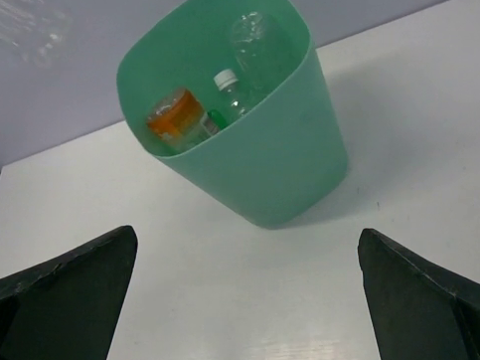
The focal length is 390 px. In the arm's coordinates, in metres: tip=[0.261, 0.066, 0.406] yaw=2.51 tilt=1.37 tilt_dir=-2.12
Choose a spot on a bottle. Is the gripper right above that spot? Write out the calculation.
Bottle: at (179, 120)
Where the gripper would land: (389, 342)
Offset right in the image ≈ -0.168 m
Offset up in the image ≈ 0.221 m
Image right, in the arm's axes = (cos(yaw), sin(yaw)) = (cos(2.51), sin(2.51)) = (-0.807, 0.590)
Image up, in the arm's axes = (-sin(yaw), cos(yaw)) = (-0.590, -0.807)
Move = offset right × image right + offset up × image up = -0.168 × (-0.807, 0.590) + 0.221 × (-0.590, -0.807) = (0.005, -0.277) m
New position = tip + move = (0.261, 0.066) + (0.005, -0.277) = (0.266, -0.211) m
Length of the move = √(0.005² + (-0.277)²) = 0.277 m
Lined up (within 0.02 m)? 0.277 ≥ 0.02, so no
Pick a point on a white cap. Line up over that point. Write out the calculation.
White cap: at (226, 78)
Where the gripper would land: (389, 342)
Offset right in the image ≈ -0.145 m
Offset up in the image ≈ 0.327 m
Image right, in the arm's axes = (cos(yaw), sin(yaw)) = (cos(2.51), sin(2.51)) = (-0.807, 0.590)
Image up, in the arm's axes = (-sin(yaw), cos(yaw)) = (-0.590, -0.807)
Move = offset right × image right + offset up × image up = -0.145 × (-0.807, 0.590) + 0.327 × (-0.590, -0.807) = (-0.076, -0.349) m
New position = tip + move = (0.261, 0.066) + (-0.076, -0.349) = (0.185, -0.283) m
Length of the move = √((-0.076)² + (-0.349)²) = 0.357 m
Lined up before moving (within 0.02 m)? 0.357 ≥ 0.02, so no
